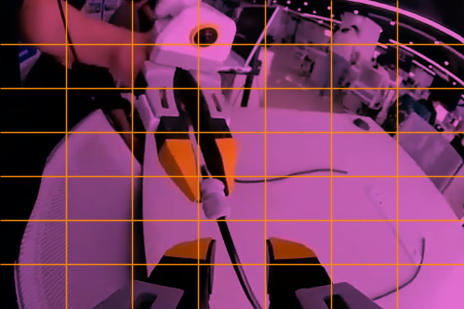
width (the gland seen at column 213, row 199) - 16 mm
